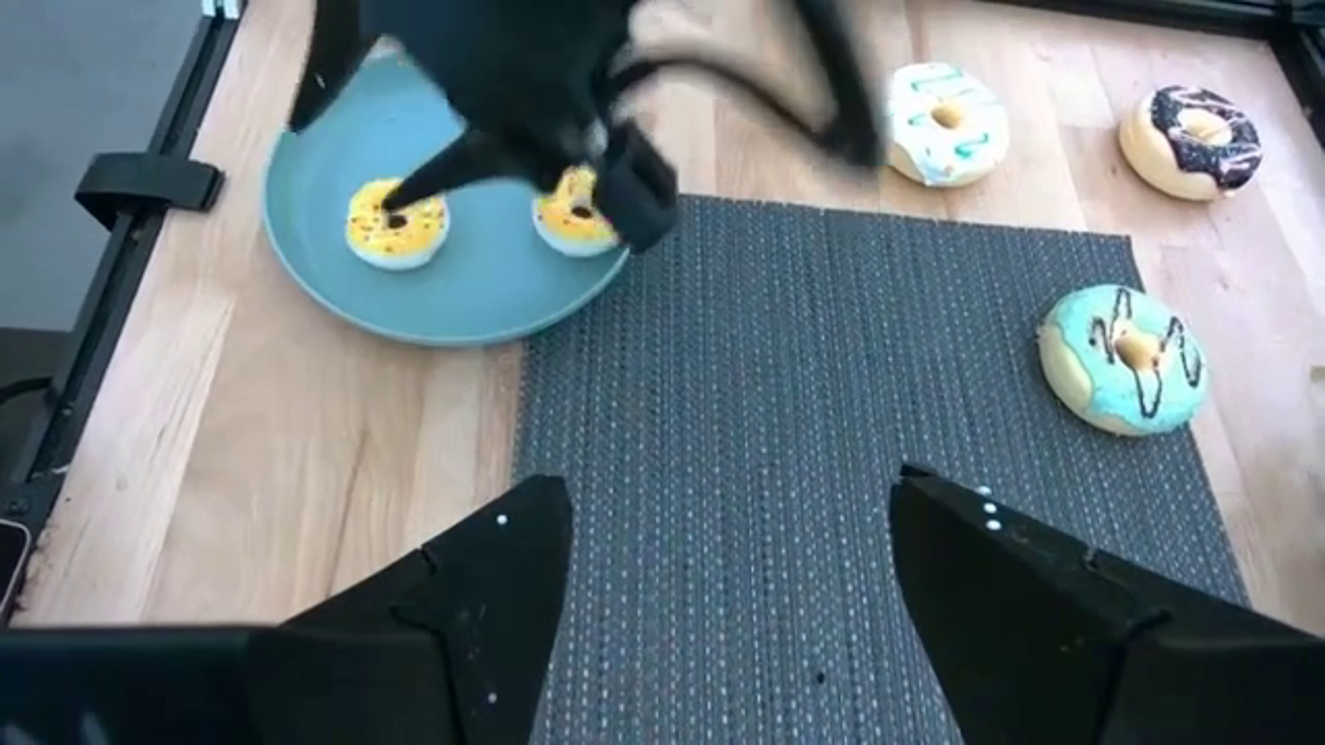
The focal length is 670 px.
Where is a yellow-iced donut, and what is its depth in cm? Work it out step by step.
Location: (394, 239)
Edges: (350, 206), (440, 247)
Size in pixels = √((440 − 350)² + (247 − 206)²) = 99 px
Real size ≈ 4.9 cm
Distance from the camera = focal length × real size / size in pixels = 670 × 4.9 / 99 = 33.2 cm
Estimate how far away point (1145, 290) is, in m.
0.394
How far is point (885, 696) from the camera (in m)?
0.282
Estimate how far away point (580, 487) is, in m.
0.299
